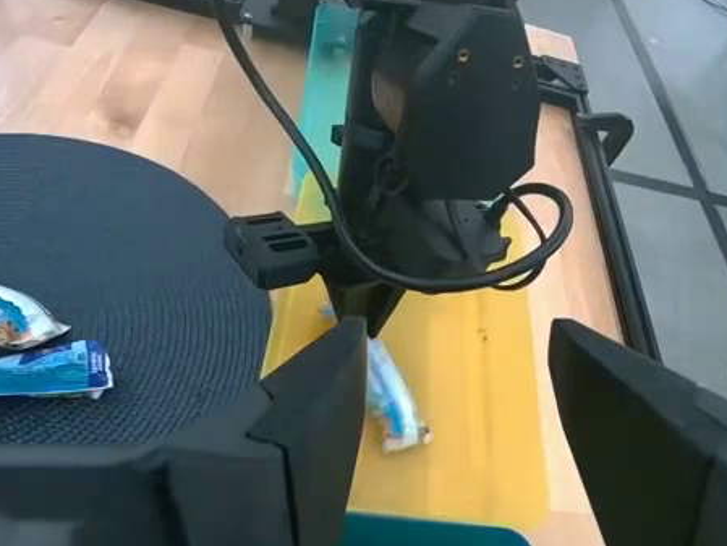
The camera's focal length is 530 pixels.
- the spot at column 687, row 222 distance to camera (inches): 78
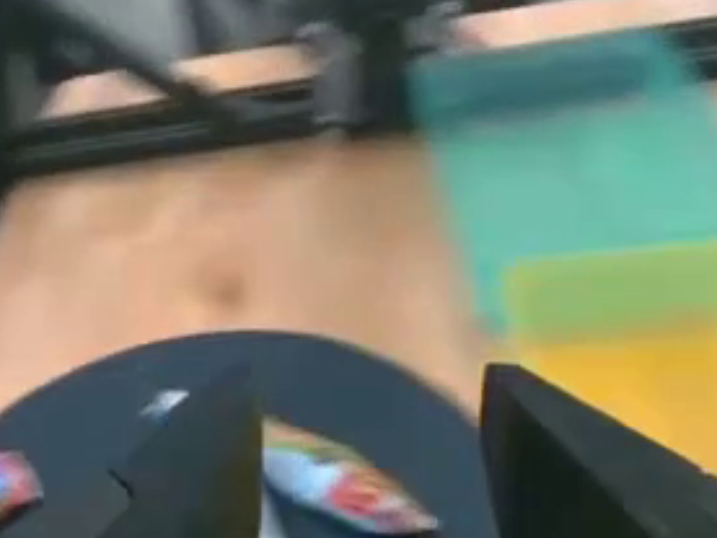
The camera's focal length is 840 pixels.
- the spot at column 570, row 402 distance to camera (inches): 4
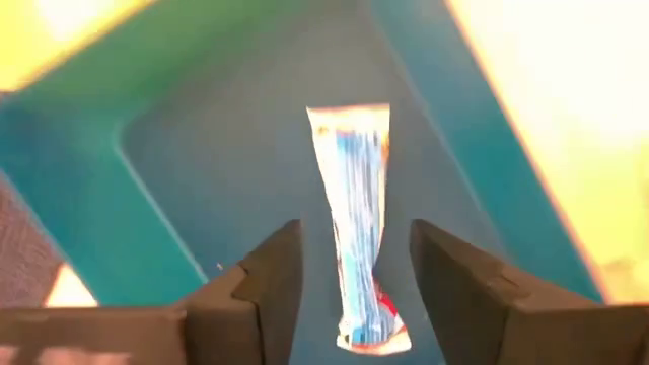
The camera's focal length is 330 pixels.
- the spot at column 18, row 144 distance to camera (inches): 5
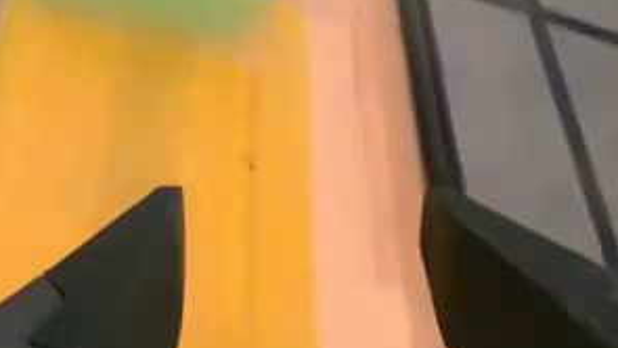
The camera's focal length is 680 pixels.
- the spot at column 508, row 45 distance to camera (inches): 87
